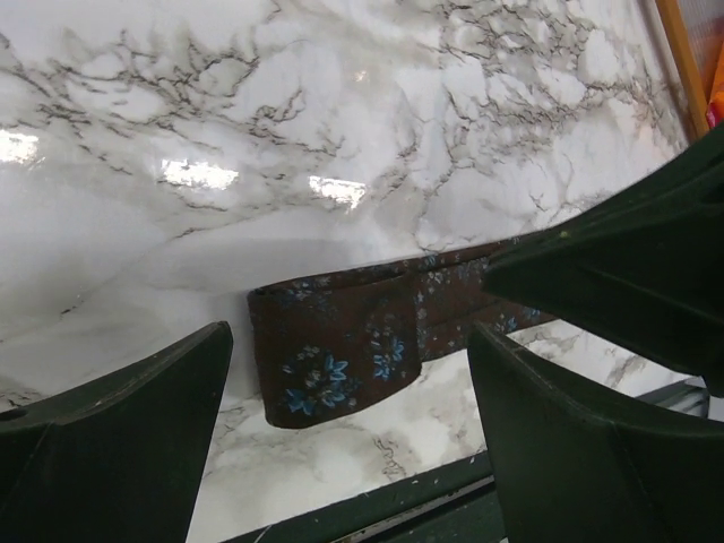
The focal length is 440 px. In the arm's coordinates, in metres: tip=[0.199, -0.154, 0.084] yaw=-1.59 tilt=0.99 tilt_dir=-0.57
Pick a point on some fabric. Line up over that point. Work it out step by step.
Fabric: at (343, 338)
Going straight down, the gripper lands at: (302, 321)
Gap right in the picture ~ 0.016 m
Gap up in the picture ~ -0.008 m
Picture right, in the arm's axes = (cos(yaw), sin(yaw)) = (cos(-1.59), sin(-1.59)) = (-0.019, -1.000)
Picture up, in the arm's axes = (-sin(yaw), cos(yaw)) = (1.000, -0.019)
Move = gap right * picture right + gap up * picture up = 0.016 * (-0.019, -1.000) + (-0.008) * (1.000, -0.019) = (-0.008, -0.016) m
Goal = tip + move = (0.199, -0.154) + (-0.008, -0.016) = (0.191, -0.170) m
Length of the move = sqrt((-0.008)**2 + (-0.016)**2) = 0.018 m
Already lined up (within 0.02 m)? 0.018 < 0.02, so yes
